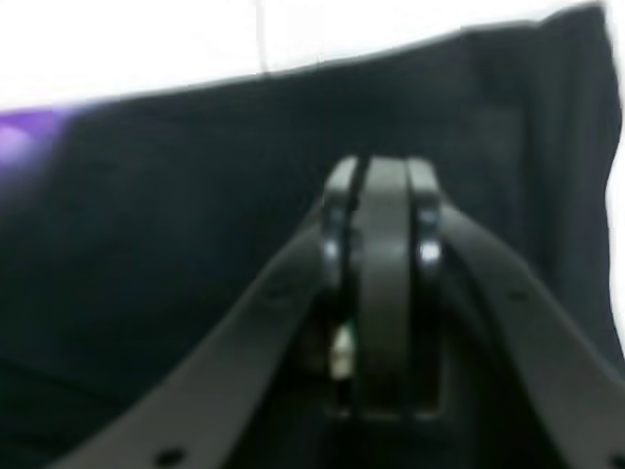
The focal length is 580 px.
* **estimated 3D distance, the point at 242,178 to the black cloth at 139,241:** 40 millimeters.
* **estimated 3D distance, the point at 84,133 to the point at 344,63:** 97 millimeters.
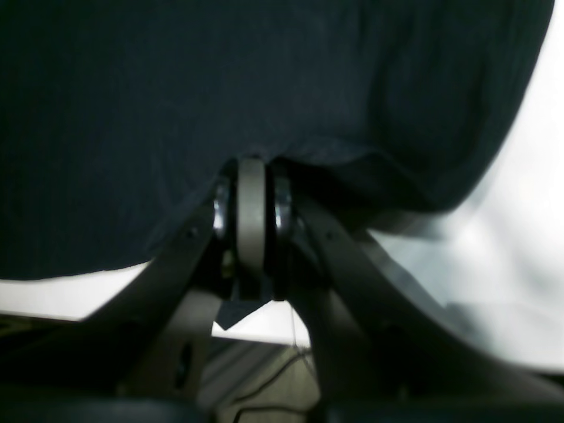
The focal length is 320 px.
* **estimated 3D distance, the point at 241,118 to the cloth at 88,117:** 148 millimeters.
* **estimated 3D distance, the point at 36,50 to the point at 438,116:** 371 millimeters.
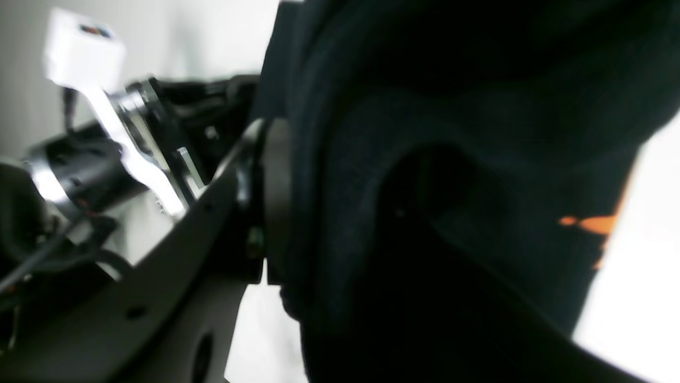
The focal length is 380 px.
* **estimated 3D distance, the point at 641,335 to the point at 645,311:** 11 millimeters.
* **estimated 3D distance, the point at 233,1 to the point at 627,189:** 297 millimeters.
